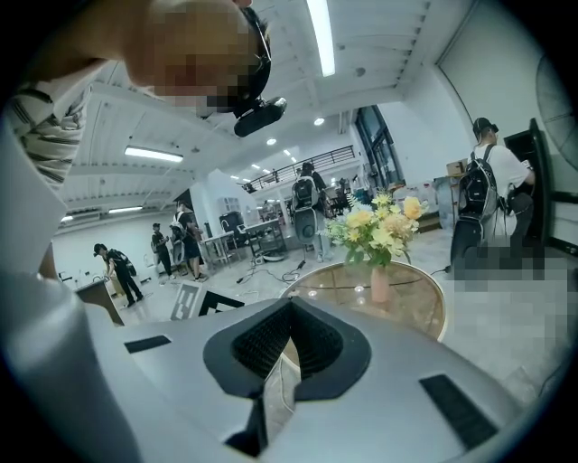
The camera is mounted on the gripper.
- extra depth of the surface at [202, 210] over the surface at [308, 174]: 204 centimeters
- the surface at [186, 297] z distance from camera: 14 centimeters
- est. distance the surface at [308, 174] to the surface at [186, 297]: 178 centimeters
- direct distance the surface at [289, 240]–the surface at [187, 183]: 368 centimeters
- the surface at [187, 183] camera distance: 357 centimeters
